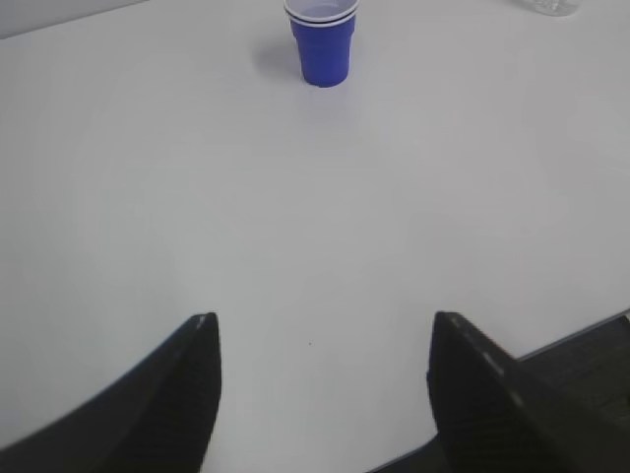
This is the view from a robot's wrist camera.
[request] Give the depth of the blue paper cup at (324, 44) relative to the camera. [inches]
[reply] It's 18.4in away.
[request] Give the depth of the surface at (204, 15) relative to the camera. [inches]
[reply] It's 23.7in away.
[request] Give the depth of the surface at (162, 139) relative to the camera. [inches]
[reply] It's 19.2in away.
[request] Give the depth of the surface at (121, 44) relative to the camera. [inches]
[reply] It's 22.8in away.
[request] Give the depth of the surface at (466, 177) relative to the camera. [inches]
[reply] It's 17.2in away.
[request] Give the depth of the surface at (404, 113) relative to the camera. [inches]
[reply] It's 19.2in away.
